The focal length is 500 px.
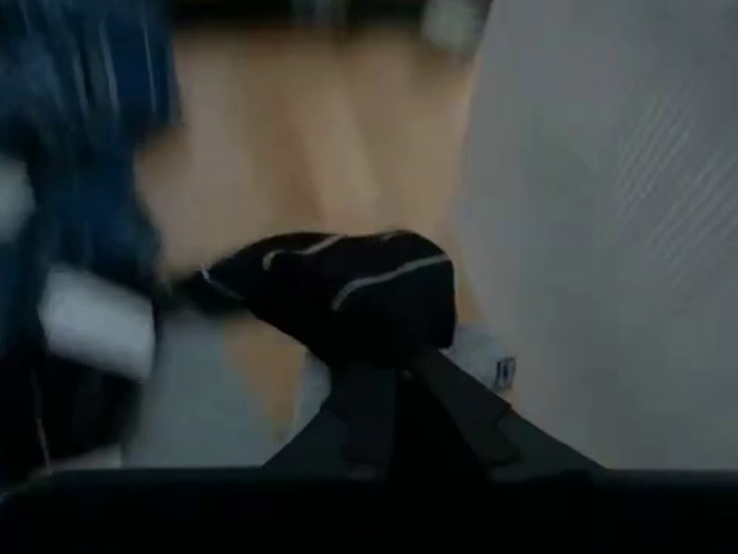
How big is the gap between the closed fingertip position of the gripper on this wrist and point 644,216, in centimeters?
10.7

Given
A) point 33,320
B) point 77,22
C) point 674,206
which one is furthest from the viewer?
point 77,22

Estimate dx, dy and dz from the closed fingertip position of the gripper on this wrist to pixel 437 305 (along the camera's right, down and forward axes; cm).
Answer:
(1.1, -1.2, 1.6)

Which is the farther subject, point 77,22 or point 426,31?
point 426,31

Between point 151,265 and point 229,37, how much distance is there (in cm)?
29.8

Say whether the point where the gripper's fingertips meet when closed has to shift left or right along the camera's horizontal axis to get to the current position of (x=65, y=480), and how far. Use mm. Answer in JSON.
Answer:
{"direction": "left", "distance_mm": 28}

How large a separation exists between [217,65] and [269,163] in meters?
0.135

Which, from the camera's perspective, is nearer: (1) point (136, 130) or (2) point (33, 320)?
(2) point (33, 320)

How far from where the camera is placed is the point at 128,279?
0.241m

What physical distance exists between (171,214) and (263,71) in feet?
0.592

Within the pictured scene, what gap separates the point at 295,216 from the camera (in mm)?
346

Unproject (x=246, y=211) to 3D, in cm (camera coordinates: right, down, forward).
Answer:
(-8.5, -4.5, 34.2)

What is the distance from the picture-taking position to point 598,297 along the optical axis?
0.637 feet

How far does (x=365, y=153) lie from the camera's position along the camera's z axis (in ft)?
1.289

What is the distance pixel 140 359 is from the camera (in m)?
0.225

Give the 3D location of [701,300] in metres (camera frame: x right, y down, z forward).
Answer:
(0.094, 0.007, 0.144)

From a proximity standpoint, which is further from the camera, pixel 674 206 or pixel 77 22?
pixel 77 22

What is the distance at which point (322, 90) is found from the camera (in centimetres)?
43.5

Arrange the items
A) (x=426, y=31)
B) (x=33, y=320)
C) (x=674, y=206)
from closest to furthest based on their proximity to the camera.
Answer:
(x=674, y=206)
(x=33, y=320)
(x=426, y=31)

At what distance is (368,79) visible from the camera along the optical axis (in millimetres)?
452

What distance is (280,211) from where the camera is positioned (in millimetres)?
346

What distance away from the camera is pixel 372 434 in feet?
0.217

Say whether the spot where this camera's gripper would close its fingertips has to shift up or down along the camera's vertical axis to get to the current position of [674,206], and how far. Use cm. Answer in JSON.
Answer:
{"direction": "up", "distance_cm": 4.0}

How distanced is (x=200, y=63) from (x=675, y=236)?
0.412 m

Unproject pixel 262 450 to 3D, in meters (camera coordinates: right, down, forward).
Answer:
(-0.054, 0.088, 0.250)

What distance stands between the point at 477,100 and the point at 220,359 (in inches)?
8.13

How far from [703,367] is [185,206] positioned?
0.994ft
